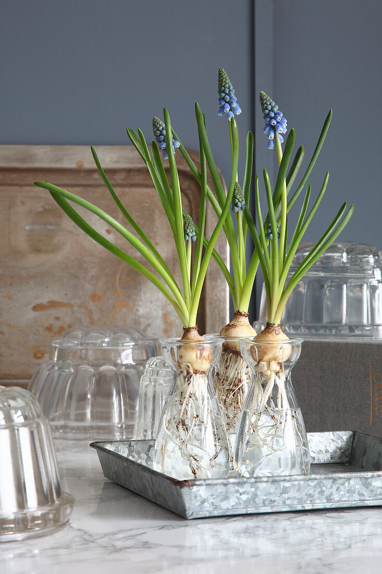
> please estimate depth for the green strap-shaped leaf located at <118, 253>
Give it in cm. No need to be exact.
65 centimetres
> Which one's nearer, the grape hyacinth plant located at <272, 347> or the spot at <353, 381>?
the grape hyacinth plant located at <272, 347>
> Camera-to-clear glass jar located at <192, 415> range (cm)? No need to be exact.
62 centimetres
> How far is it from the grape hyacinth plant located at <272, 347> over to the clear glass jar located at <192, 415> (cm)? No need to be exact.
7 centimetres
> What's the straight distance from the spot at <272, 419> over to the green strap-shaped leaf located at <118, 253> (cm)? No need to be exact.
16 centimetres
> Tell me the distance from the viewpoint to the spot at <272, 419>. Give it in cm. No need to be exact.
62 centimetres
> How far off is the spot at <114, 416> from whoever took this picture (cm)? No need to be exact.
94 centimetres
